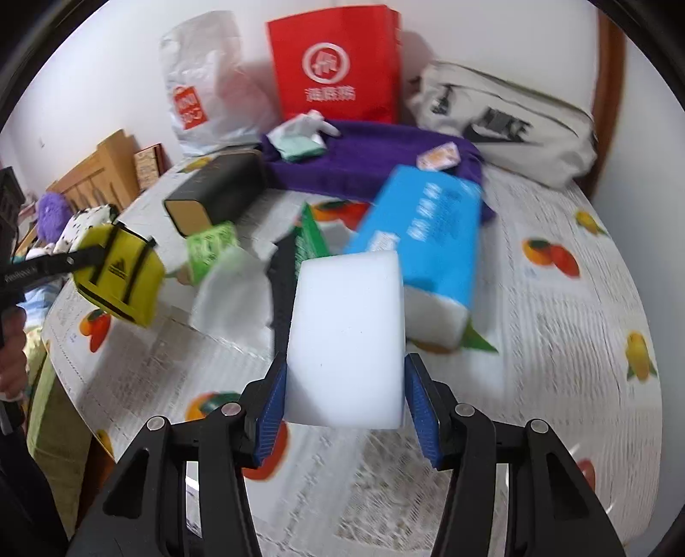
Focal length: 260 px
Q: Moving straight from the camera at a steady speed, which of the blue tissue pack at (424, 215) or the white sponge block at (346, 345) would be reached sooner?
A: the white sponge block
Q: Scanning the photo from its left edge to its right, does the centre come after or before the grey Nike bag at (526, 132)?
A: before
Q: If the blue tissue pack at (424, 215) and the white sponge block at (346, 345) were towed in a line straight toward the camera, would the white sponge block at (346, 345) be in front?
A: yes
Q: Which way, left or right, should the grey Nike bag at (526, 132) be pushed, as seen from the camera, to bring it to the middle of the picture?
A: left
